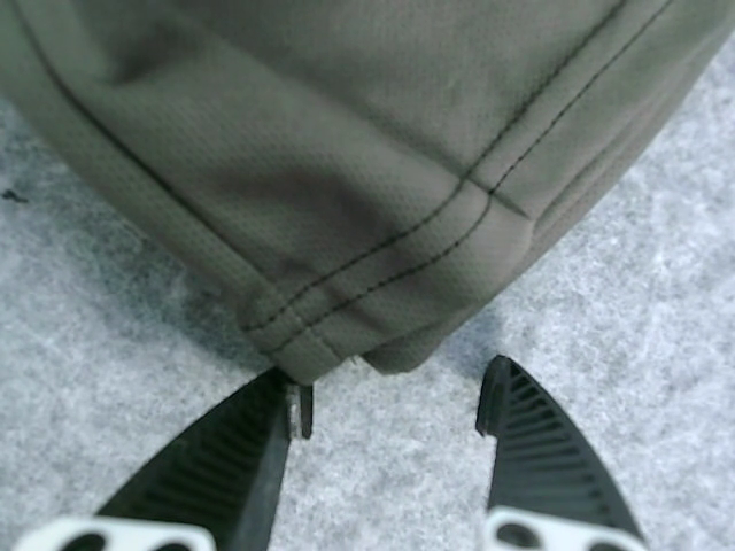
The z-distance from the camera to the point at column 32, row 429 is 12.4 cm.
The distance between the lens and the shirt at column 379, row 287 is 9.8 cm.
Of the two, the point at column 209, row 372 and the point at column 528, row 382, the one nearest the camera is the point at column 528, row 382.
Relative to the camera, the point at column 593, row 440 is deeper than the point at column 496, row 227 by 3.2 cm.
